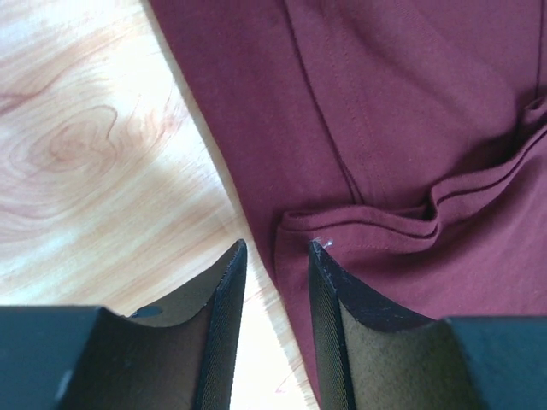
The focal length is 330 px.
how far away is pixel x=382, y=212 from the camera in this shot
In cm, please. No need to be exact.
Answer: 17
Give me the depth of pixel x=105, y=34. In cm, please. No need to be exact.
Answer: 11
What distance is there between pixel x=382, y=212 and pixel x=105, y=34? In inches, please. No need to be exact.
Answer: 6
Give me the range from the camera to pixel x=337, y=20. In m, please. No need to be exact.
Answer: 0.14
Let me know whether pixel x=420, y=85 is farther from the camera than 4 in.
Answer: yes
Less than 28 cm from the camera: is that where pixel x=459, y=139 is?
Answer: yes
